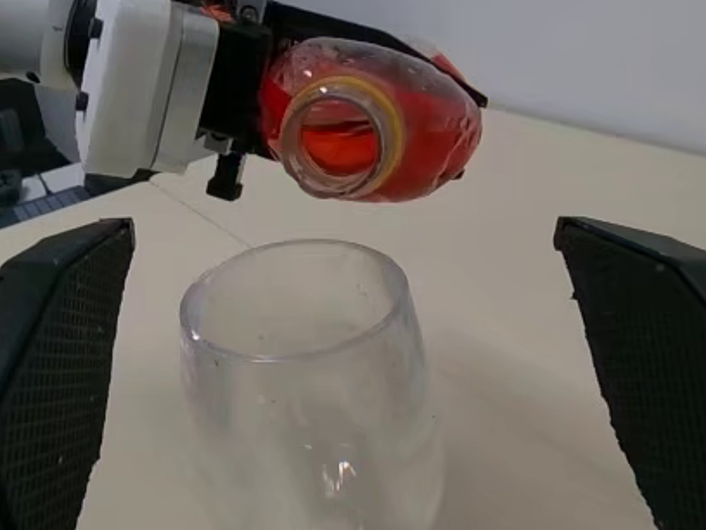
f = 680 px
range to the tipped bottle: 18 cm.
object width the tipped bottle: 5 cm.
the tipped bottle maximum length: 7 cm.
